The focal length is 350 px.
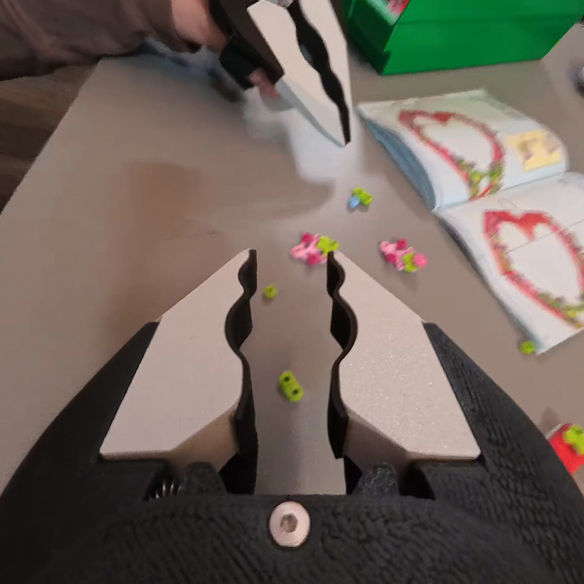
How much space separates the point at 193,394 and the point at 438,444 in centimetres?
5.0

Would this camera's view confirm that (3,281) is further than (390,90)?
No

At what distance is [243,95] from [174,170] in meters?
0.106

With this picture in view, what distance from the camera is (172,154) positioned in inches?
9.70

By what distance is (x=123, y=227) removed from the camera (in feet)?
0.694

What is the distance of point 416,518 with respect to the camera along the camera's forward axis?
0.051 metres

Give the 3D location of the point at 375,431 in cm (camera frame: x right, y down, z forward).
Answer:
(1.6, 2.7, 6.7)

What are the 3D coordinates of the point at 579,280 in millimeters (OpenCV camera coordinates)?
(220, -10, 264)

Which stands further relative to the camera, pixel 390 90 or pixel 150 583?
pixel 390 90

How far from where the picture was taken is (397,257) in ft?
0.775

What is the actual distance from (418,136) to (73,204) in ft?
0.849

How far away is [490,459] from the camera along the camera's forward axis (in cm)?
6.3

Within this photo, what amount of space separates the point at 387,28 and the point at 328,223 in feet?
0.666

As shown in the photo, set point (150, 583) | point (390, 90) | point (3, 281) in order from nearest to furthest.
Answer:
point (150, 583) → point (3, 281) → point (390, 90)

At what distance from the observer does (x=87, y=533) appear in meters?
0.054

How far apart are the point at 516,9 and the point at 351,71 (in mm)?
176

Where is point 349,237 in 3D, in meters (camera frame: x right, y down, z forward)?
(0.040, -0.039, 0.243)

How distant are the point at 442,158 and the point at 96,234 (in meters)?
0.257

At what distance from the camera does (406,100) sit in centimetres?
33.2

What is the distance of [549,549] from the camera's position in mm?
52

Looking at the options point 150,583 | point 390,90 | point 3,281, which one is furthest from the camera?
point 390,90

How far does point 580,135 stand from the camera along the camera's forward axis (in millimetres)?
369
